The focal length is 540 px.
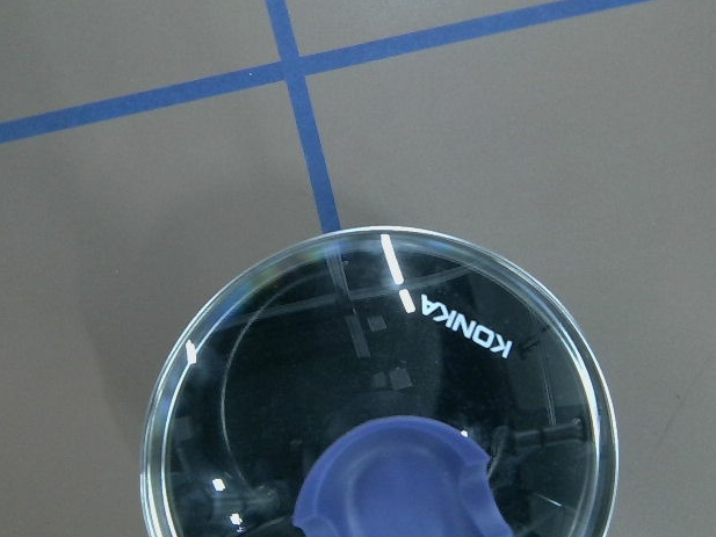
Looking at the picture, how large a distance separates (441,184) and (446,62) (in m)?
0.07

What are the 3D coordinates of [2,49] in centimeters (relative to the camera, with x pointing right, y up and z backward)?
(-18.0, 11.1, -27.3)

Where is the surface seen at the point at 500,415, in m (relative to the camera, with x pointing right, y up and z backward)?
(0.059, -0.061, -0.222)

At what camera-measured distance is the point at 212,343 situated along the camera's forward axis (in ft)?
0.69

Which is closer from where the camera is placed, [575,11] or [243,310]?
[243,310]

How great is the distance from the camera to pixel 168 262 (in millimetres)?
279

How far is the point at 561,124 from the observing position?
0.29 m

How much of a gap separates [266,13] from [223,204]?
0.10 metres

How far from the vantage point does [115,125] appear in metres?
0.28

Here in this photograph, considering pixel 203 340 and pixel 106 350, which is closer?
pixel 203 340

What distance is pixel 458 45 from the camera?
287 mm

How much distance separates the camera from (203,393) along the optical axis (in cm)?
21.7

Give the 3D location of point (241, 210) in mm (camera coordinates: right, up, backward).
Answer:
(-60, 30, -281)

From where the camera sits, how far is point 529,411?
220 millimetres

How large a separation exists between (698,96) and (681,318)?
0.12 m

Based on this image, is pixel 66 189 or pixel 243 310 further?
pixel 66 189

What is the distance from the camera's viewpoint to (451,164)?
0.944 feet

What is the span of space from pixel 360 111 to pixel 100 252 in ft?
0.50

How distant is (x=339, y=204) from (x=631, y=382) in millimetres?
187

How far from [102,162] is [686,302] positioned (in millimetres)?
321

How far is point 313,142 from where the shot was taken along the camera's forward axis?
283mm
